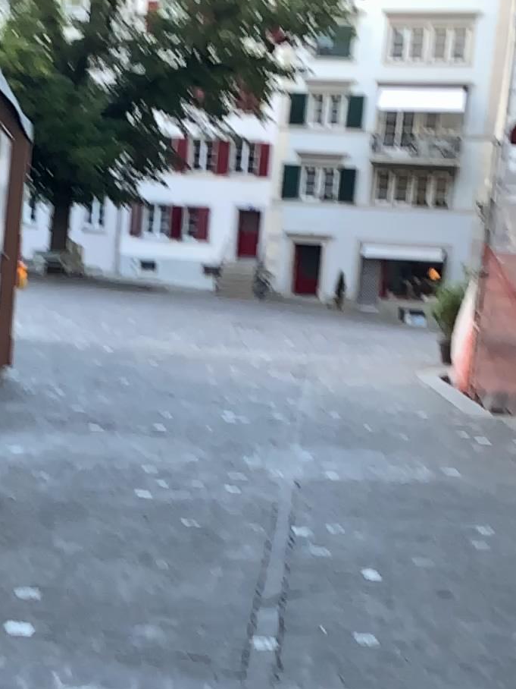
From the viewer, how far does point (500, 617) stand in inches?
173

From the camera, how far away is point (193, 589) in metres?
4.90

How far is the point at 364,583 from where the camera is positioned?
4829 mm

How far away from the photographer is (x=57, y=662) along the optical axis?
398cm
